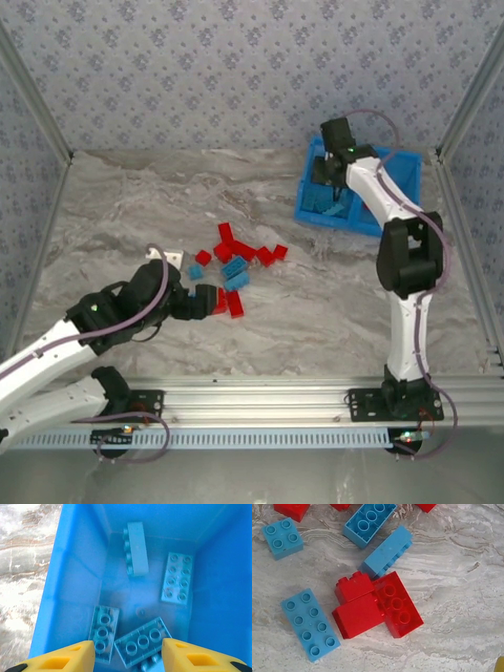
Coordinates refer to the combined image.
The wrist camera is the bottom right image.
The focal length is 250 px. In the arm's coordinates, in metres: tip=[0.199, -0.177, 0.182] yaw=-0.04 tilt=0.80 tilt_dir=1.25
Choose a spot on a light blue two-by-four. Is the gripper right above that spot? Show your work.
Light blue two-by-four: at (312, 624)
Spot straight below the gripper: (323, 661)
Error right in the image ≈ -0.014 m
Error up in the image ≈ 0.034 m
Image right, in the arm's axes = (cos(yaw), sin(yaw)) = (cos(-0.04), sin(-0.04)) = (0.999, -0.040)
Image up, in the arm's axes = (-sin(yaw), cos(yaw)) = (0.040, 0.999)
Move = error right × image right + error up × image up = -0.014 × (0.999, -0.040) + 0.034 × (0.040, 0.999) = (-0.013, 0.035) m
Goal = tip + move = (0.199, -0.177) + (-0.013, 0.035) = (0.186, -0.142) m
Length of the move = √((-0.013)² + 0.035²) = 0.037 m
Lined up (within 0.02 m)? 0.037 ≥ 0.02, so no
